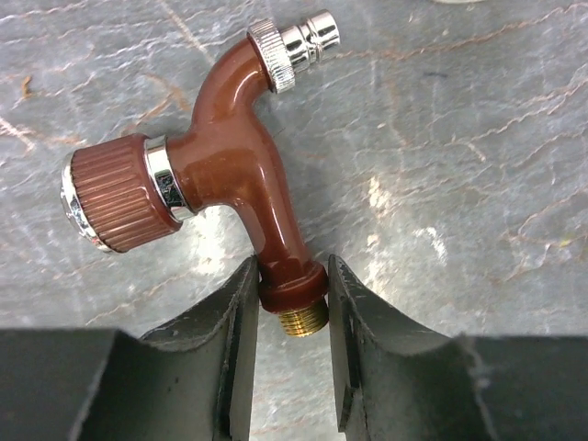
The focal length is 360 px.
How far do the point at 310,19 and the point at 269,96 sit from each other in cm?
3.0

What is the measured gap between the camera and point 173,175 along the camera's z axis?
0.117 meters

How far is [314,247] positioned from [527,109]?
101mm

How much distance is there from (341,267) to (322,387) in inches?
2.92

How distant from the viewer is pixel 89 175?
0.114 meters

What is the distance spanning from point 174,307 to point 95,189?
67mm

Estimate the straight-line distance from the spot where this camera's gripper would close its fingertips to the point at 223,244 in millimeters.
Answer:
32

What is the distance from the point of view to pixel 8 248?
152 mm

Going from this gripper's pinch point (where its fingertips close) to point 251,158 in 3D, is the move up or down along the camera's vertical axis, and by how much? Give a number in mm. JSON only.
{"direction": "up", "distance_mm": 40}

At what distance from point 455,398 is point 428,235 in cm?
12.8

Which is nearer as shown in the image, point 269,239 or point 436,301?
point 269,239

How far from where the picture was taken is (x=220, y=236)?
152mm

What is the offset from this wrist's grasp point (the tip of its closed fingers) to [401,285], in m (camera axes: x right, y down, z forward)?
(0.046, 0.009, 0.008)

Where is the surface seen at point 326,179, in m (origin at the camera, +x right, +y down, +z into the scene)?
(0.011, -0.017, 0.147)

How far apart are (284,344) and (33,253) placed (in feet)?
0.379

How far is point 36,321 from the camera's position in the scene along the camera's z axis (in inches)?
6.29

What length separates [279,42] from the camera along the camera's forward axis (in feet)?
0.393

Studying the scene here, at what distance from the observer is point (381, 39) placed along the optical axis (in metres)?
0.135

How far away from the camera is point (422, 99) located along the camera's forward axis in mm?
140

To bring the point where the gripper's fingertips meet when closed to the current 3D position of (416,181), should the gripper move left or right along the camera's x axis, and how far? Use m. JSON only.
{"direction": "right", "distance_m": 0.050}

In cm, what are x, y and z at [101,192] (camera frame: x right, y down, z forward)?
(-6.3, -0.9, 11.4)

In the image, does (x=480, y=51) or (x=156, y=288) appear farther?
(x=156, y=288)

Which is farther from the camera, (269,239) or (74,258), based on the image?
(74,258)

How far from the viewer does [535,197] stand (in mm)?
149

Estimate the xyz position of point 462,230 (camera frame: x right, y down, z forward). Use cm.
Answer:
(6.9, 0.4, 15.2)
